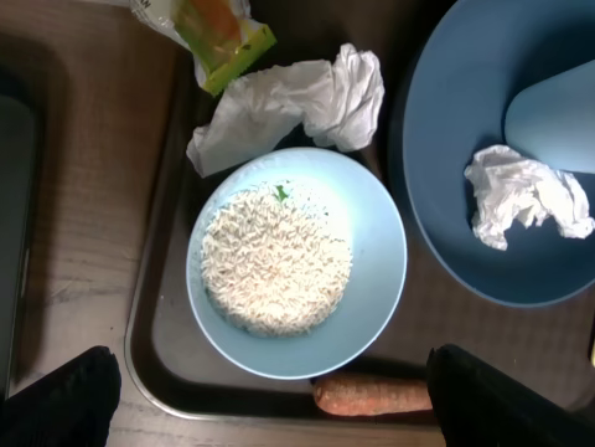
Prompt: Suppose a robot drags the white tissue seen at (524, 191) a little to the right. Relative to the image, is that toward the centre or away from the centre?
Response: Away from the centre.

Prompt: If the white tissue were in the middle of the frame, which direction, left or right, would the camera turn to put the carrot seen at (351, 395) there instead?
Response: Left.

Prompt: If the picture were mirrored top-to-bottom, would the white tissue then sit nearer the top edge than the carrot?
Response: No.

